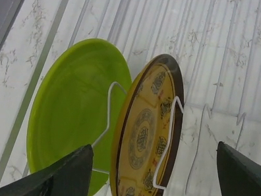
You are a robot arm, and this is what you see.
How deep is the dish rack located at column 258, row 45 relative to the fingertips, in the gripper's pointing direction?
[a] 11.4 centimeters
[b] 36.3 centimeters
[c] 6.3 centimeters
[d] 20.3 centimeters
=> d
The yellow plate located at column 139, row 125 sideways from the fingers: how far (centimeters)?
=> Left by 1.3 centimeters.
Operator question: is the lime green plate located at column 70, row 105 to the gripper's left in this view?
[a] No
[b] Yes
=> b
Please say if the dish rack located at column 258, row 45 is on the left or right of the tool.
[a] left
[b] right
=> b
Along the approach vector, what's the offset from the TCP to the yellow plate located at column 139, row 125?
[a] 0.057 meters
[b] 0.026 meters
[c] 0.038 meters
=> a
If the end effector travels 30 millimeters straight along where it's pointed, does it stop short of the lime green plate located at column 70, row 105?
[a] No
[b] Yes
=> b
